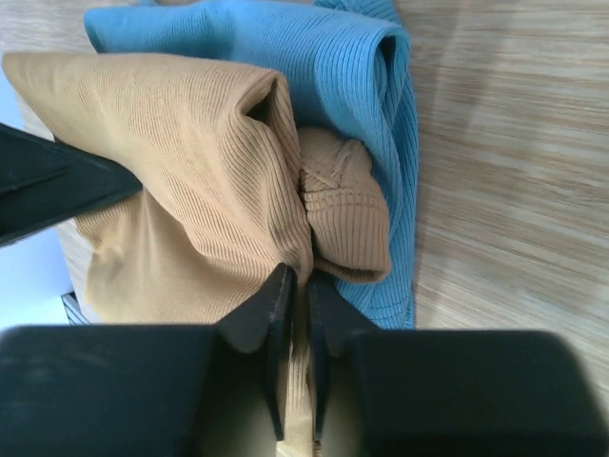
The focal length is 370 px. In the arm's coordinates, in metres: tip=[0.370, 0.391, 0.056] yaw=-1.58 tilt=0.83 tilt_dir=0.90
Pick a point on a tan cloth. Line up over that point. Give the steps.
Tan cloth: at (245, 194)
Spot straight below the gripper: (349, 244)
Gap right in the picture ≈ -0.005 m
Gap up in the picture ≈ 0.037 m
Picture right, in the arm's axes = (cos(yaw), sin(yaw)) = (cos(-1.58), sin(-1.58)) = (-0.009, -1.000)
Picture up, in the arm's axes = (-sin(yaw), cos(yaw)) = (1.000, -0.009)
Move = gap right × picture right + gap up × picture up = -0.005 × (-0.009, -1.000) + 0.037 × (1.000, -0.009) = (0.037, 0.005) m
Target = tip + move = (0.370, 0.391) + (0.037, 0.005) = (0.407, 0.396) m
Length of the move = √(0.037² + 0.005²) = 0.037 m
Lined up before moving (within 0.02 m)? 0.037 ≥ 0.02, so no
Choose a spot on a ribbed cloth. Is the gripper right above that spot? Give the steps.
Ribbed cloth: at (341, 59)
Spot straight below the gripper: (349, 244)
Gap right in the picture ≈ 0.017 m (as if seen from straight overhead; perspective puts the point's pixel left of the landing spot)
Gap up in the picture ≈ 0.078 m
Picture right, in the arm's axes = (cos(yaw), sin(yaw)) = (cos(-1.58), sin(-1.58)) = (-0.009, -1.000)
Picture up, in the arm's axes = (-sin(yaw), cos(yaw)) = (1.000, -0.009)
Move = gap right × picture right + gap up × picture up = 0.017 × (-0.009, -1.000) + 0.078 × (1.000, -0.009) = (0.078, -0.018) m
Target = tip + move = (0.370, 0.391) + (0.078, -0.018) = (0.448, 0.373) m
Length of the move = √(0.078² + (-0.018)²) = 0.080 m
Lined up (within 0.02 m)? 0.080 ≥ 0.02, so no
